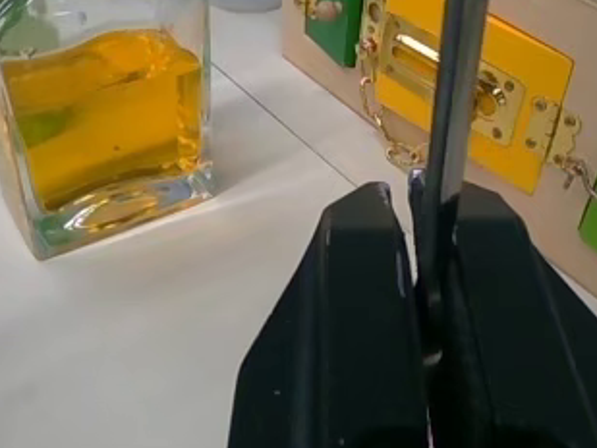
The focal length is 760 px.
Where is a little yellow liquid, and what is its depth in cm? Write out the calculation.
Pixel: (107, 109)
Endpoints: (21, 137), (199, 89)
Size in pixels = √((199 − 21)² + (137 − 89)²) = 184 px
Physical size ≈ 7.4 cm
Depth = focal length × physical size / size in pixels = 760 × 7.4 / 184 = 30.6 cm
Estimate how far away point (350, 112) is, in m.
0.436
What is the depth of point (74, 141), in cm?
30.7
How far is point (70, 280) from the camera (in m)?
0.321
